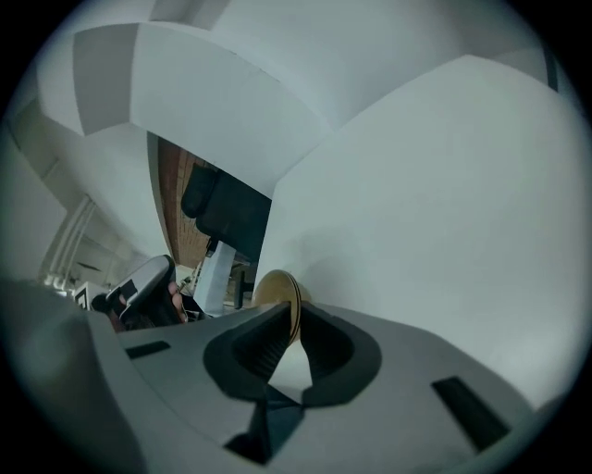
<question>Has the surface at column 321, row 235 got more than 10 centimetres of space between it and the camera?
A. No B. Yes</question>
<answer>B</answer>
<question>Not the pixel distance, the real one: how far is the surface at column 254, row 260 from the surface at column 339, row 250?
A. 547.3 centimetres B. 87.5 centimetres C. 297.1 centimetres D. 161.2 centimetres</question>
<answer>B</answer>
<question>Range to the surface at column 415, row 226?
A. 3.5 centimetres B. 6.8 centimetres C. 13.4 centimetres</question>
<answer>C</answer>
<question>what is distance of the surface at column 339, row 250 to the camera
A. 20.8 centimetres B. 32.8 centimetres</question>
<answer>A</answer>
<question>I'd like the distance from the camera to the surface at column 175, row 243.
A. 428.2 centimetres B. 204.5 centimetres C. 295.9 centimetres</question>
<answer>B</answer>
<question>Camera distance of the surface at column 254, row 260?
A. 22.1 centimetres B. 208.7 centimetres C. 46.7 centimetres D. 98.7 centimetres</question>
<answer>D</answer>
